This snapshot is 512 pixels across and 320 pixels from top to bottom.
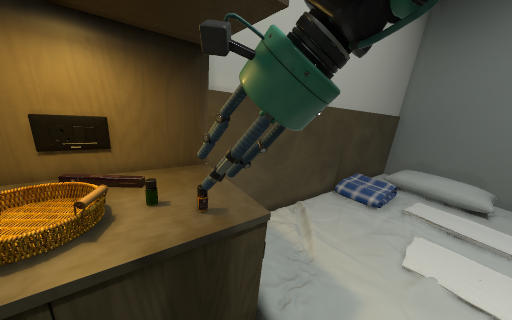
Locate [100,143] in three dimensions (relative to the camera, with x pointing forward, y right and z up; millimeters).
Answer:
(526, -449, 48)

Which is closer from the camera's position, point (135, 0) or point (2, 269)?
point (2, 269)

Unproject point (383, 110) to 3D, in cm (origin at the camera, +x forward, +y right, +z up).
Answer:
(164.4, 115.0, 44.6)

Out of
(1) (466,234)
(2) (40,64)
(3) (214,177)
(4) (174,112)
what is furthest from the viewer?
(1) (466,234)

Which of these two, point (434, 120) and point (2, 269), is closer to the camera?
point (2, 269)

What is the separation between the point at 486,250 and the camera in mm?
872

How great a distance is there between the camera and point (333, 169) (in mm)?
1369

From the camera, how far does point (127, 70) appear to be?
20.61 inches

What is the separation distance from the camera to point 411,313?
553 millimetres

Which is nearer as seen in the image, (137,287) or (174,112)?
(137,287)

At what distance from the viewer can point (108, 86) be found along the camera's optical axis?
1.671 feet

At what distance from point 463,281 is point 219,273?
91.2cm

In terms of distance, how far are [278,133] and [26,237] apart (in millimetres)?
381

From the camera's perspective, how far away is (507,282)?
68.9cm

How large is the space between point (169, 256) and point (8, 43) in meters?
0.578

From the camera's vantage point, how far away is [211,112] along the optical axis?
2.302ft

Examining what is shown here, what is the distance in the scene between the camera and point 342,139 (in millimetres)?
1326

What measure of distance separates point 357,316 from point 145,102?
2.958ft

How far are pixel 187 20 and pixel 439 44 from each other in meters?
2.238

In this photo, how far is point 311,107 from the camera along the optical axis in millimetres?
180

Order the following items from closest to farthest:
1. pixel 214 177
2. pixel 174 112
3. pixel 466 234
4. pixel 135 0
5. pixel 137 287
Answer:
pixel 214 177, pixel 137 287, pixel 135 0, pixel 174 112, pixel 466 234

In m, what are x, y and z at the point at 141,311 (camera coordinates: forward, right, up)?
(0.316, -0.198, -0.262)

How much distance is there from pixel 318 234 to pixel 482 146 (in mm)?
1707
